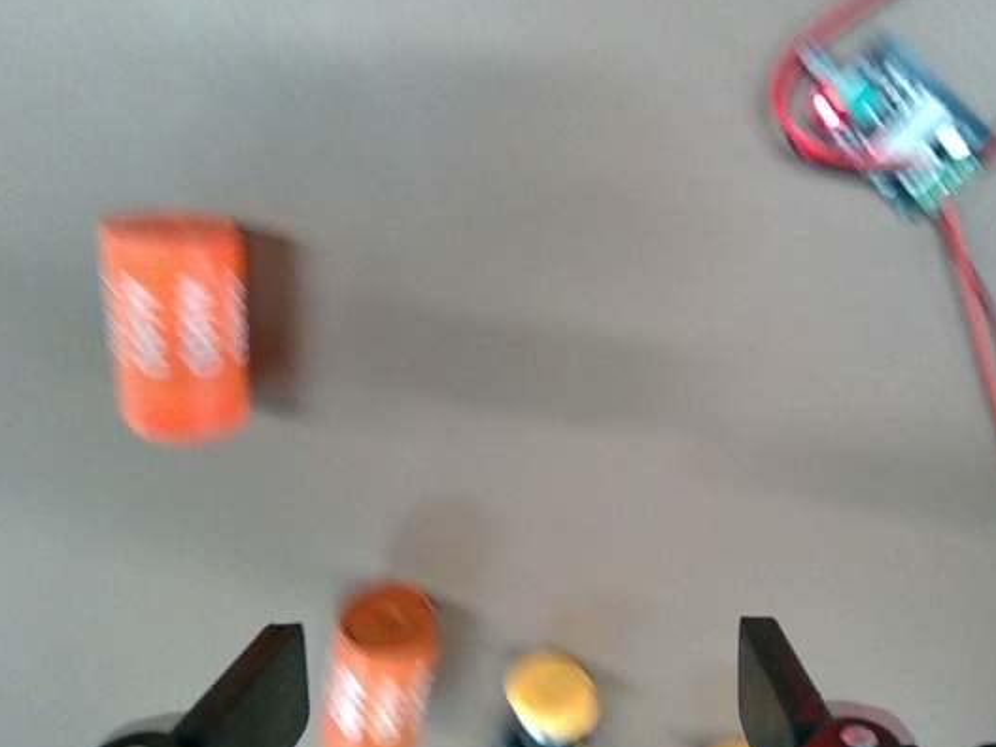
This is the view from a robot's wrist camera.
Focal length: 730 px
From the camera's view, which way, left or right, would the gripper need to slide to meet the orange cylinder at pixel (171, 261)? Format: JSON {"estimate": "left"}
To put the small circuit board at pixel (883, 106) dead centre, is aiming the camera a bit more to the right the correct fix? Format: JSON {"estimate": "yes"}
